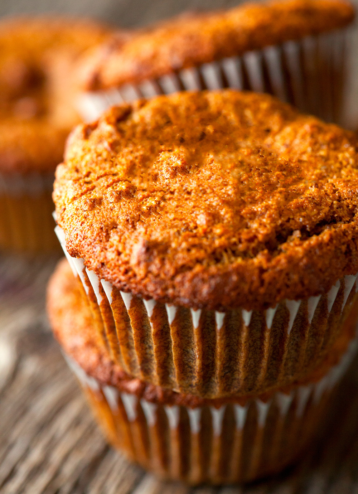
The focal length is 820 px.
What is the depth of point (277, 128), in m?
0.166
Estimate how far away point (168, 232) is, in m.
0.149
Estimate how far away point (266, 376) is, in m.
0.159
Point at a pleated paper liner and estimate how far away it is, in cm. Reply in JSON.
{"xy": [257, 74], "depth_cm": 20.4}
